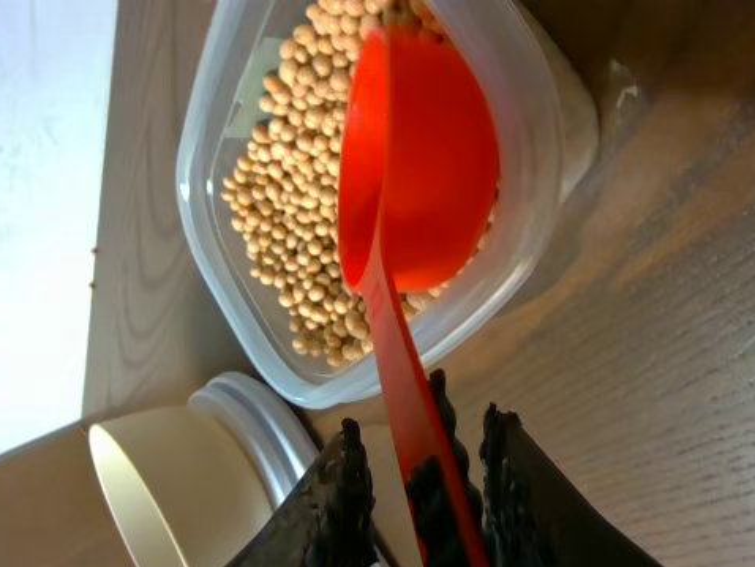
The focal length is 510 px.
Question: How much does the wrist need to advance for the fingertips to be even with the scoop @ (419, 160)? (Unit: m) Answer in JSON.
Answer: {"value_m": 0.038}

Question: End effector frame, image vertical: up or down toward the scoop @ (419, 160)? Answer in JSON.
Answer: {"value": "up"}

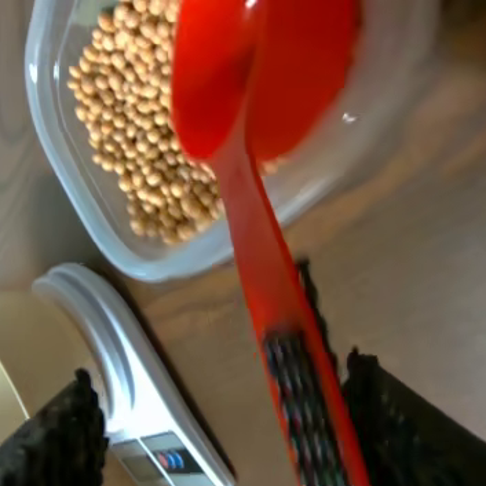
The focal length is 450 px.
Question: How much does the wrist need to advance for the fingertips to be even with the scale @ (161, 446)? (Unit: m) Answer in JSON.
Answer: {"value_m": 0.181}

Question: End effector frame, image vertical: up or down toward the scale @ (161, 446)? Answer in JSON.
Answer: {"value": "down"}

